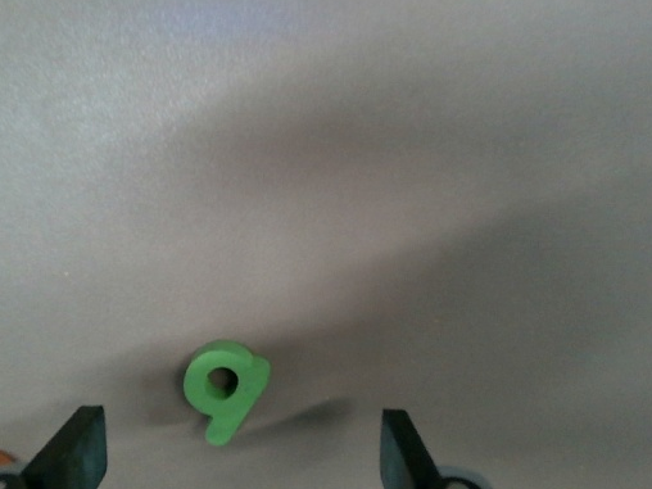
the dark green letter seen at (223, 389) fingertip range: 14 millimeters
